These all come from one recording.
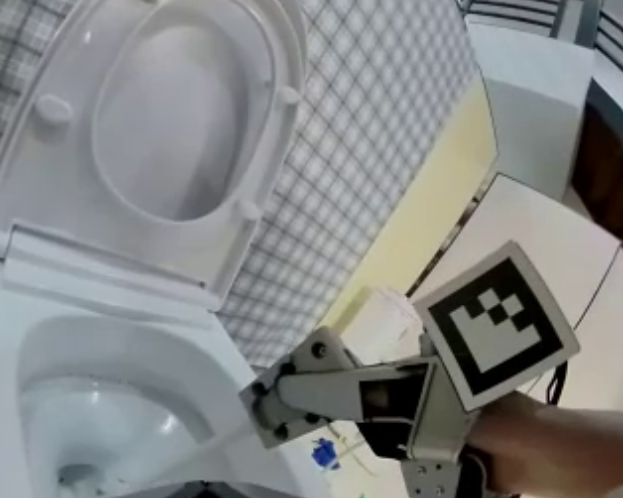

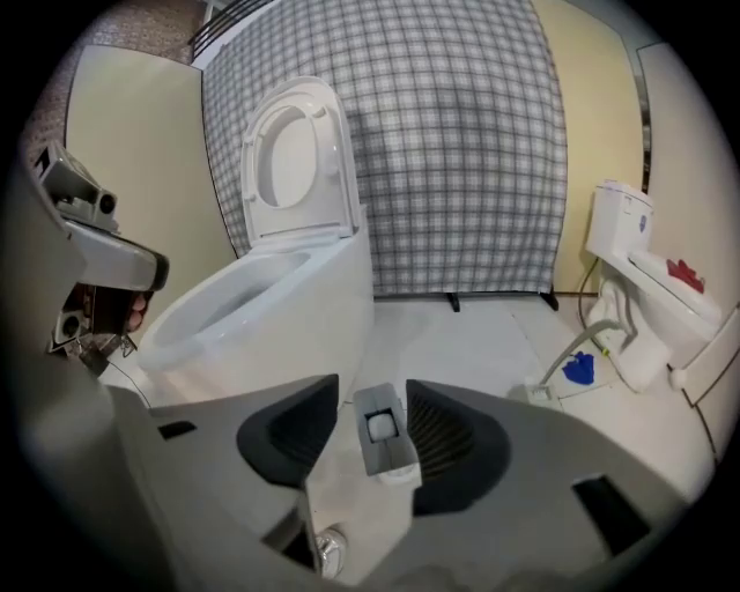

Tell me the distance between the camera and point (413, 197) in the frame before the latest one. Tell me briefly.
Looks like 140.6 cm.
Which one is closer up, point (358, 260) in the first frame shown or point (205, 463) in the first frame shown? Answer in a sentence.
Point (205, 463) in the first frame shown is closest.
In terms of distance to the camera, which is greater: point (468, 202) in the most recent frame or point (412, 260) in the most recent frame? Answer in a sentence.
Point (412, 260) in the most recent frame is deeper.
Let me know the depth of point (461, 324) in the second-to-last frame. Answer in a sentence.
Point (461, 324) in the second-to-last frame sits about 16.1 cm away.
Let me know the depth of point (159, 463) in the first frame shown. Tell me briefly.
32.3 cm from the camera.
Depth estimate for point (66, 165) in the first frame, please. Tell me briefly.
26.1 cm or so.
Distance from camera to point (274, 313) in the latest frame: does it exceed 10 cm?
Yes.
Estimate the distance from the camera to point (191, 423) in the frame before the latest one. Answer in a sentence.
I'd estimate 35.5 cm.
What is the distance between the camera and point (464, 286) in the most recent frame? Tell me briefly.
Somewhere near 78.8 cm.
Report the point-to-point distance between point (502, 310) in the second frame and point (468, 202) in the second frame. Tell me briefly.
About 52.8 cm, straight-line.
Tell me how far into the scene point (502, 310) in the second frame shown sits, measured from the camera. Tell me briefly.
Looks like 73.7 cm.
